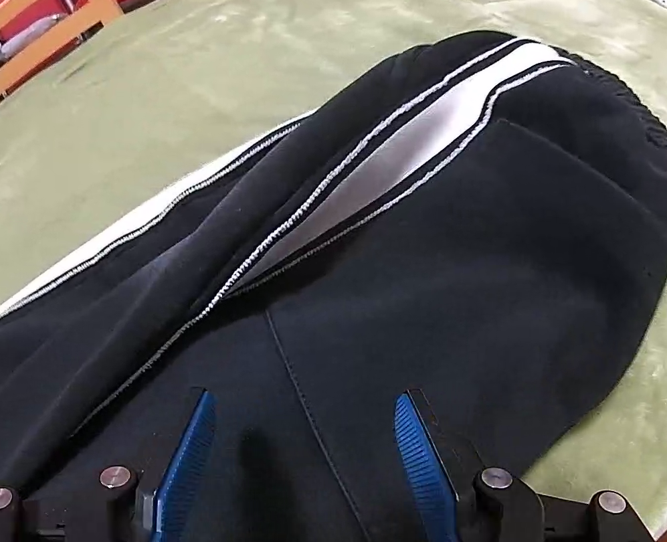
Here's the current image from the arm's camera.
camera depth of point (168,93) ... 442 mm
more distant of point (560,7) / point (599,482) ... point (560,7)
lens-to-point (451,127) distance ... 220 mm
depth at point (336,323) ... 180 mm
point (163,91) distance from lens ... 451 mm
